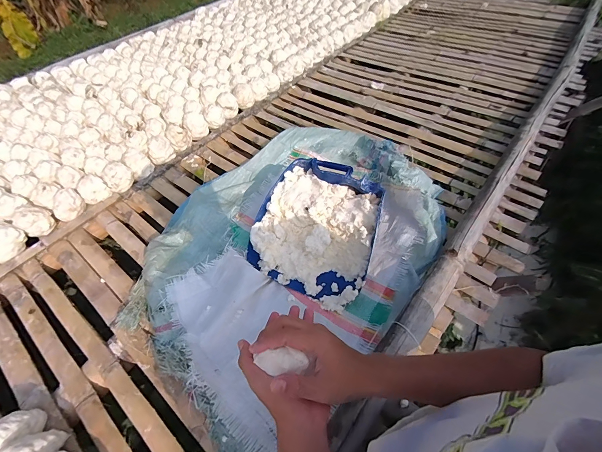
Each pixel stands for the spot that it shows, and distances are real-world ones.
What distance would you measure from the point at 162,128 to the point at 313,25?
3.246 ft

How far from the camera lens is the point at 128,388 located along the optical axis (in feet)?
2.06

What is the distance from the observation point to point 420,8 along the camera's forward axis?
171.1 centimetres

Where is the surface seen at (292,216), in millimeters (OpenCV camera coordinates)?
(-21, -25, 780)

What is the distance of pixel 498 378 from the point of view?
35.7 cm

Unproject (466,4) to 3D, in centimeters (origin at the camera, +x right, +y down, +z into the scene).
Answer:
(92.4, -123.1, 169.5)

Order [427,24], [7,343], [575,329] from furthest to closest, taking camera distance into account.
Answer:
[427,24] > [575,329] > [7,343]

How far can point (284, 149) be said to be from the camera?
1.04 metres

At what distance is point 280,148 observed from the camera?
1.04 metres

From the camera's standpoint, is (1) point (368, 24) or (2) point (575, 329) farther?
(1) point (368, 24)

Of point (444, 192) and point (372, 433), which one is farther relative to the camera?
point (444, 192)

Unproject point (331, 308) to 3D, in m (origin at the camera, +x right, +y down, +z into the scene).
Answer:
(0.070, 0.186, 0.688)

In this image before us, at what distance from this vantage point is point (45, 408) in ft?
2.00

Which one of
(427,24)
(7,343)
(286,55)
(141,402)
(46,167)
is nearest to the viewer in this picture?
(141,402)

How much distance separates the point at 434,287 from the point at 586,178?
145.6 cm

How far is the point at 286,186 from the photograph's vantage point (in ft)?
2.68

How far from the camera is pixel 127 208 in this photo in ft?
3.17

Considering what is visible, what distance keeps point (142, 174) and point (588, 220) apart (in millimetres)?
1952

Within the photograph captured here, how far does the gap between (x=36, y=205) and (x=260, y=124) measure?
76.5 centimetres

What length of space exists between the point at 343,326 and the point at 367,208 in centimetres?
27.7

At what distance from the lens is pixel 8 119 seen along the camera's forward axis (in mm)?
1121

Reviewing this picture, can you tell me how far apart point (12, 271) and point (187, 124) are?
678 millimetres
